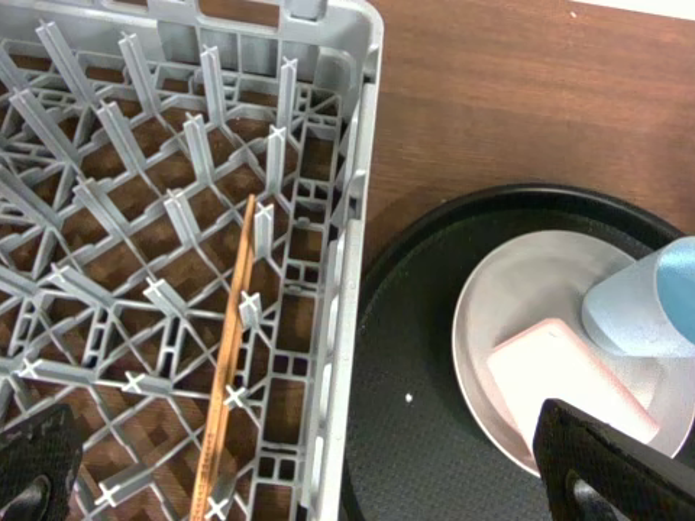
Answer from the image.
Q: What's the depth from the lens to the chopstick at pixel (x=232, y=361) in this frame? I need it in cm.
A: 31.0
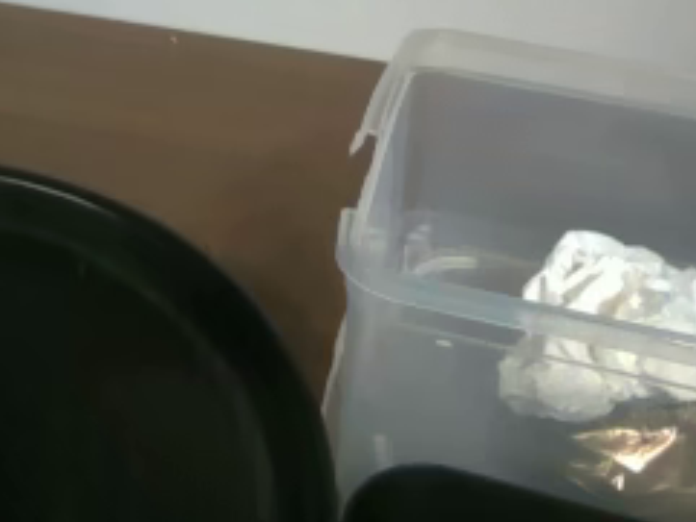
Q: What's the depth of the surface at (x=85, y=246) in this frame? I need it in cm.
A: 39.3
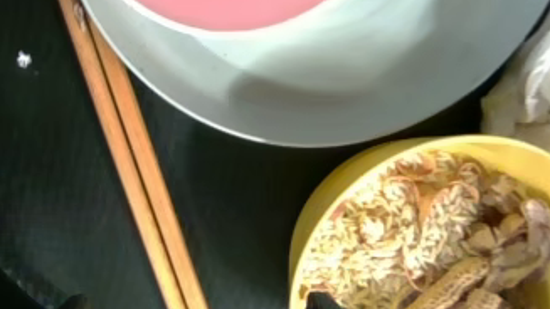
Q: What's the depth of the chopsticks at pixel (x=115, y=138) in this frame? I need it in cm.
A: 20.4
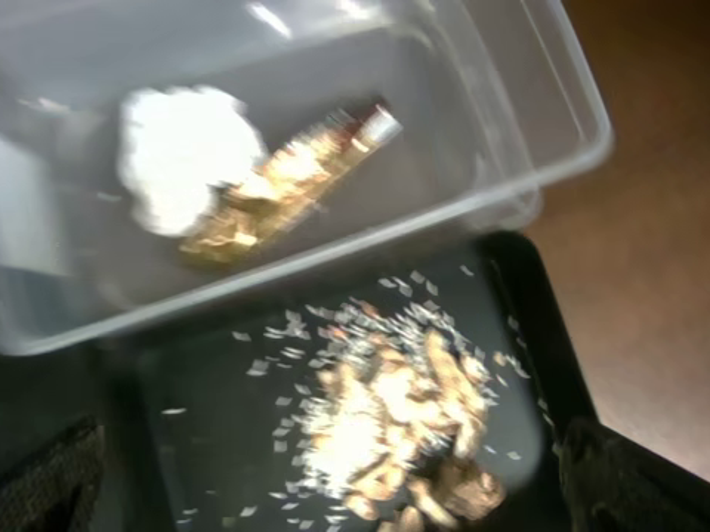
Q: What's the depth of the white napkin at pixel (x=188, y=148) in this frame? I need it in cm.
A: 28.0
